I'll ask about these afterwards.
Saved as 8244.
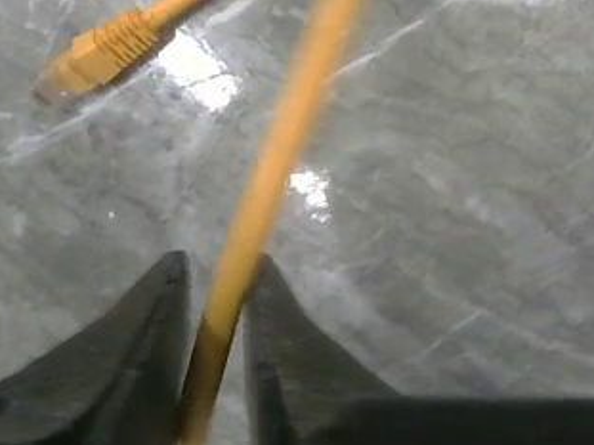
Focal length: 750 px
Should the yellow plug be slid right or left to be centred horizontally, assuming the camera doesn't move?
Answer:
right
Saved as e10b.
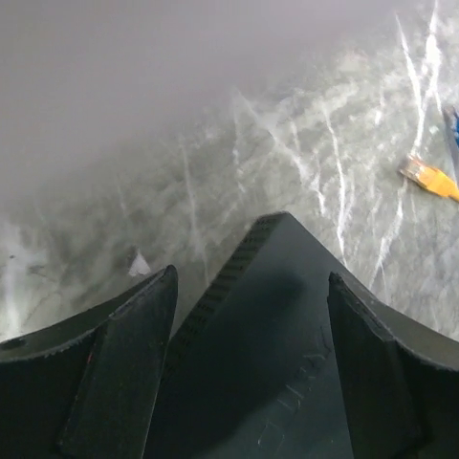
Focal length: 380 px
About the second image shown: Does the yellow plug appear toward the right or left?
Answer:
right
